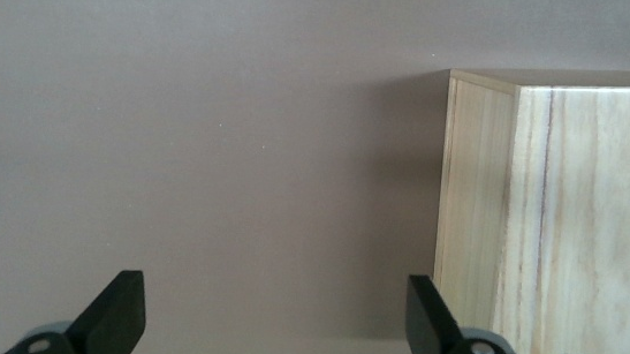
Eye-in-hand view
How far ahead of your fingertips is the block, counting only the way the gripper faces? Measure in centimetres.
24.1
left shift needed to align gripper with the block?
no
